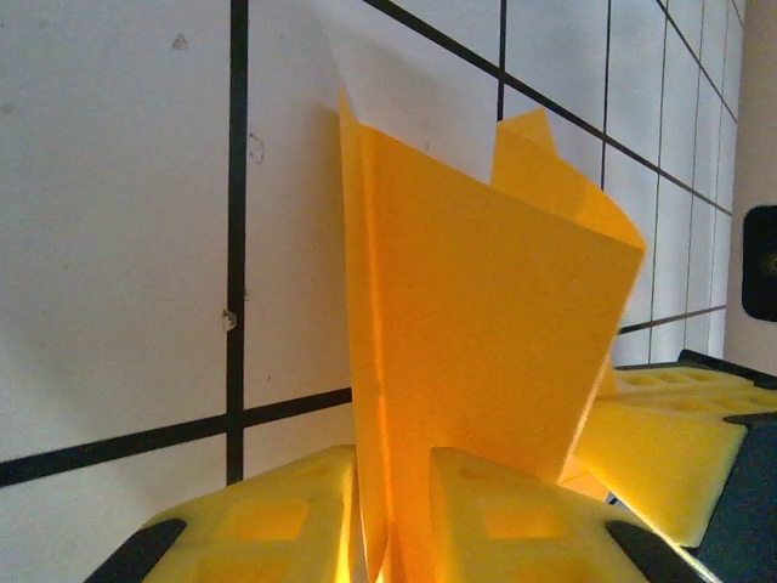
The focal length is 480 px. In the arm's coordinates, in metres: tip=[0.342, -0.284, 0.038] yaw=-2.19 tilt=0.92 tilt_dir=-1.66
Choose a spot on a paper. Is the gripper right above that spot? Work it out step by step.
Paper: pixel (486, 340)
Going straight down, the gripper lands at: (304, 437)
Gap right in the picture ≈ 0.009 m
Gap up in the picture ≈ 0.026 m
Picture right, in the arm's axes = (cos(yaw), sin(yaw)) = (cos(-2.19), sin(-2.19)) = (-0.580, -0.814)
Picture up, in the arm's axes = (-sin(yaw), cos(yaw)) = (0.814, -0.580)
Move = gap right · picture right + gap up · picture up = 0.009 · (-0.580, -0.814) + 0.026 · (0.814, -0.580) = (0.016, -0.022) m
Target = tip + move = (0.342, -0.284) + (0.016, -0.022) = (0.358, -0.306) m
Distance to move = √(0.016² + (-0.022)²) = 0.027 m
Lined up (within 0.02 m)? 0.027 ≥ 0.02, so no
